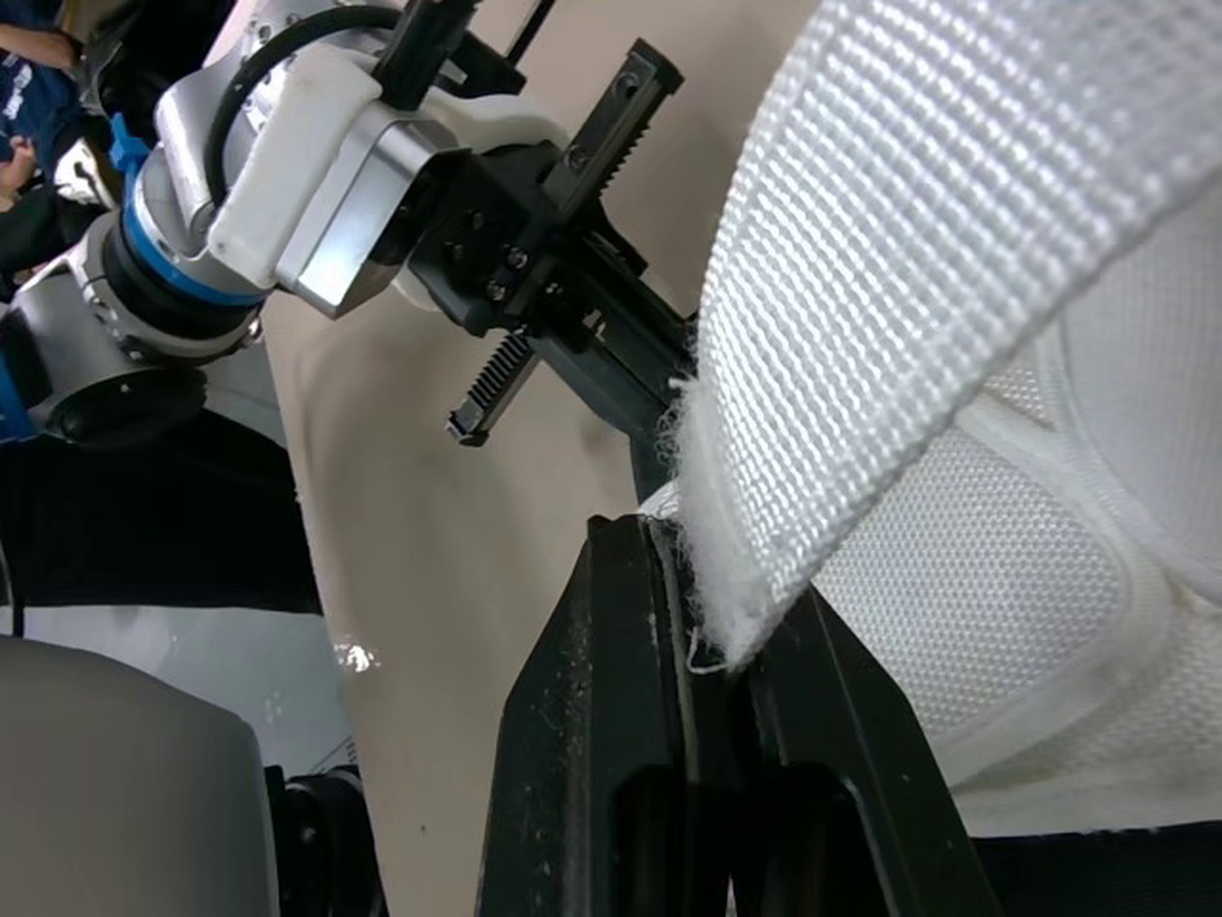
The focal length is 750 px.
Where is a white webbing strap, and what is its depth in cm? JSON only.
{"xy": [863, 323], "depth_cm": 5.8}
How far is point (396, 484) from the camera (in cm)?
32.8
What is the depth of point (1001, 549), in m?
0.154
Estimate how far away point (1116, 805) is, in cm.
14.0
